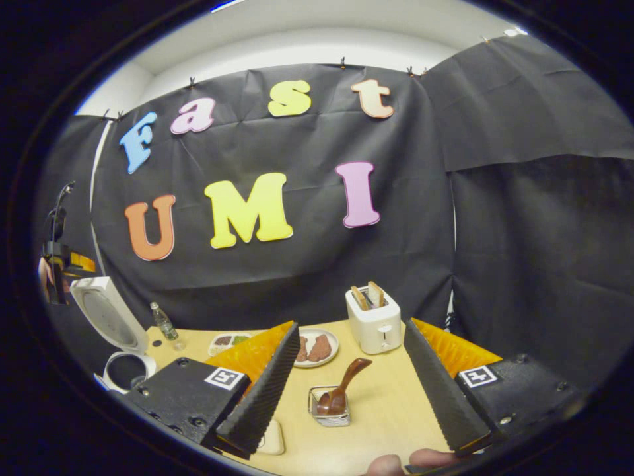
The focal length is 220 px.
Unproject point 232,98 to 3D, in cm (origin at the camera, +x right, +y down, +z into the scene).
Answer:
(-46.5, -78.7, 79.2)

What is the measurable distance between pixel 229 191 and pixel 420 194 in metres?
0.861

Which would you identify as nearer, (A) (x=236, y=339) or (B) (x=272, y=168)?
(A) (x=236, y=339)

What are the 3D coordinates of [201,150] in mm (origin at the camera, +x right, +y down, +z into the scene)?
(-549, -452, 805)

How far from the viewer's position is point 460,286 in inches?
33.79

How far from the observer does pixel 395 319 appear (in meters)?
0.502

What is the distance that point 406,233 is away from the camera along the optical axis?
0.912m

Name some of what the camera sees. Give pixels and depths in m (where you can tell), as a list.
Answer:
- white toaster (375, 320): 0.499 m
- tabletop (378, 403)
- chopstick holder (333, 420)

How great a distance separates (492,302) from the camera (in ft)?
2.136

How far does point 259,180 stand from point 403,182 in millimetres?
641

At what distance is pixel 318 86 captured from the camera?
0.844 metres

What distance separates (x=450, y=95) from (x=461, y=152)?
0.404 metres

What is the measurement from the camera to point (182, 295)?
0.815 m

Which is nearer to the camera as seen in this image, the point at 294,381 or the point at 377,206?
the point at 294,381

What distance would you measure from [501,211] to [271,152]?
3.323ft

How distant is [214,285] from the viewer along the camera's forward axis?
84.5cm

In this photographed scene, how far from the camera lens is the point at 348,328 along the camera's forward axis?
69.8cm

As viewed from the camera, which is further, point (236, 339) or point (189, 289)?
point (189, 289)
